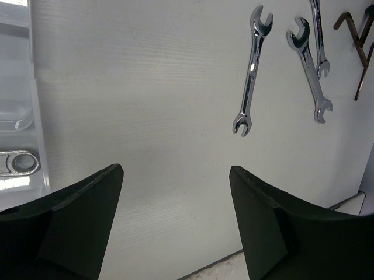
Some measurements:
Q1. How far must you still advance to be level with the wrenches seen at <252, 69>, in inches?
A1. 8.3

Q2. Is the wrenches seen at <252, 69> right of the gripper or left of it?
A2. right

